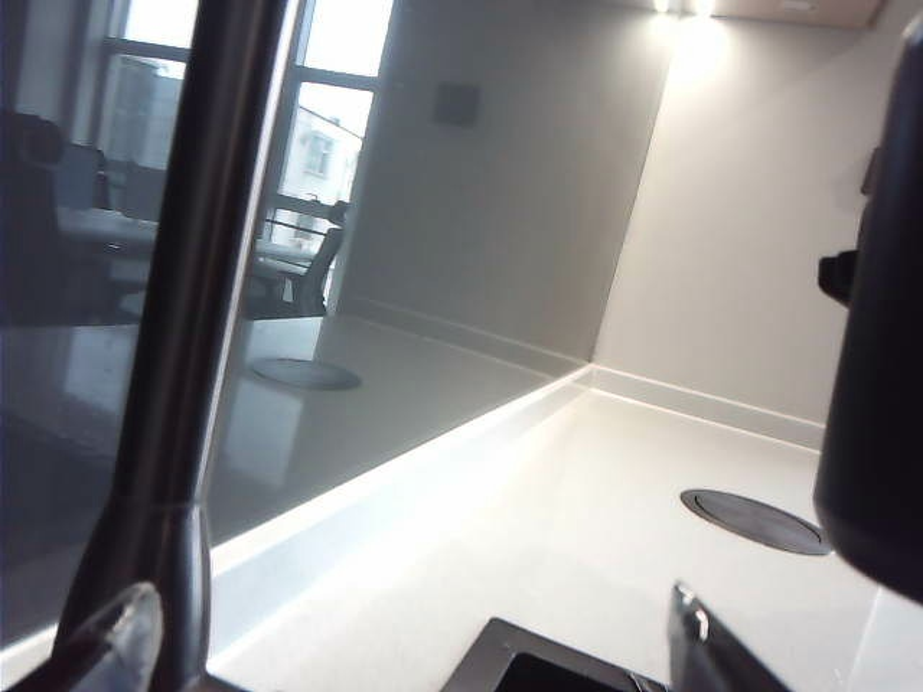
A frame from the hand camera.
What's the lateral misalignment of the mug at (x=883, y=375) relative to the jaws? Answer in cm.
right 8.6

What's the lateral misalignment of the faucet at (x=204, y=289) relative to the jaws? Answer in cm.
left 6.2

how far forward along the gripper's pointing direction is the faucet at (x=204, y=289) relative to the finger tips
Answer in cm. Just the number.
9.2

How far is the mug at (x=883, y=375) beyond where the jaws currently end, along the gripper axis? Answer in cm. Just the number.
4.2

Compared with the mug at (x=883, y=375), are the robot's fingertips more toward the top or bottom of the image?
bottom

